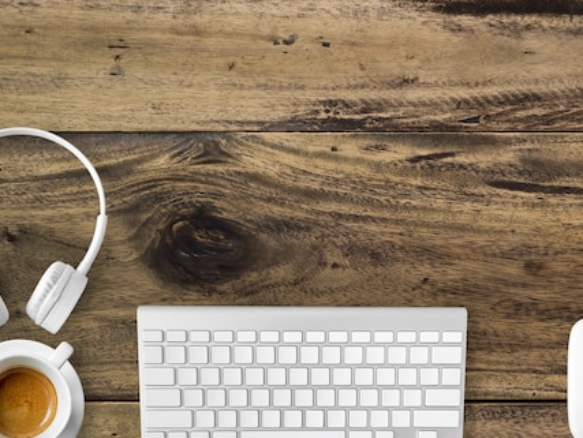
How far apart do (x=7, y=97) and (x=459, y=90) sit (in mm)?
511

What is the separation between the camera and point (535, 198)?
1.01 metres

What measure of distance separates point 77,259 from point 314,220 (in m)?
0.27

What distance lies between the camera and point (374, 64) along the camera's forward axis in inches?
39.6

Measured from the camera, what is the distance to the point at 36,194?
3.29ft

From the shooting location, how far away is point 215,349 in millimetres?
978

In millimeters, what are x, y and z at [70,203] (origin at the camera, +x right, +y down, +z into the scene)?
(-251, -17, 1006)

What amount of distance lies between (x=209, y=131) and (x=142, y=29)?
5.4 inches

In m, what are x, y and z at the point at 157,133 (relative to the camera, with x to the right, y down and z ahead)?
(-0.15, -0.10, 1.00)

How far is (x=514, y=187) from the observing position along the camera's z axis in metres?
1.01

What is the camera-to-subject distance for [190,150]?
3.29ft

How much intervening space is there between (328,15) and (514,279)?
0.37 metres

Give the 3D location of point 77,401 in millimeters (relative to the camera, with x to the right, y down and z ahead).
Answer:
(-242, 207, 997)

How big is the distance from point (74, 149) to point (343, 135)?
301mm

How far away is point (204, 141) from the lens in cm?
100

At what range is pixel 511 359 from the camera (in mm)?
1013

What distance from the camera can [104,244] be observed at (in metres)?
1.00

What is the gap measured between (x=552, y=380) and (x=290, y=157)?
0.40 m
